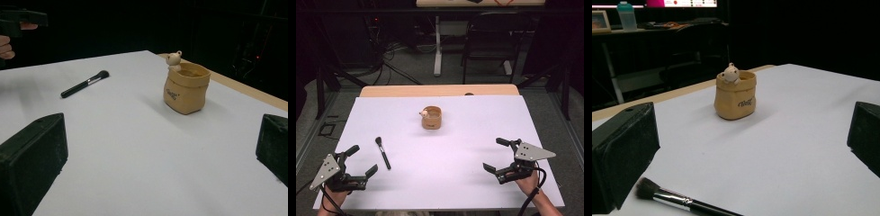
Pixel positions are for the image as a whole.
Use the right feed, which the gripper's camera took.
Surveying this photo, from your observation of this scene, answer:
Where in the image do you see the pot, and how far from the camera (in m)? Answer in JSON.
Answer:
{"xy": [735, 95], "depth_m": 0.353}

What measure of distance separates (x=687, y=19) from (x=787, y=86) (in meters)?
1.751

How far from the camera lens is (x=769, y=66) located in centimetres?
80.8

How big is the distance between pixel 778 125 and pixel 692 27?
0.963 metres

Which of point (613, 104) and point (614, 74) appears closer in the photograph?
point (614, 74)

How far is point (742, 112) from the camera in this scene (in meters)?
0.372

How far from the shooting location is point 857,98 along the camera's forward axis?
0.461 meters

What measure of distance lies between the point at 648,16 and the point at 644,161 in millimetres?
1971

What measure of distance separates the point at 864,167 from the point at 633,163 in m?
0.283

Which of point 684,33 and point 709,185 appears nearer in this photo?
point 709,185

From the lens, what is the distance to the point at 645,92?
213.1 centimetres

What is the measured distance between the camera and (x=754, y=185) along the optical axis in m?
0.232

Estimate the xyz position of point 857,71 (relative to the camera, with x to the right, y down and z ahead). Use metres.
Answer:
(0.567, -0.171, 0.897)

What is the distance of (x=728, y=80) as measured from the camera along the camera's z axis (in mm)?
337

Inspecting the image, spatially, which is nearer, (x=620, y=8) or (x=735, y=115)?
(x=735, y=115)

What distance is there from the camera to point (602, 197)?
0.059 metres

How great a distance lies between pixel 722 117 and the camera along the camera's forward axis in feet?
1.247

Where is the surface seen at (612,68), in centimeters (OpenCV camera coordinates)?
(-91.9, -29.1, 146.0)
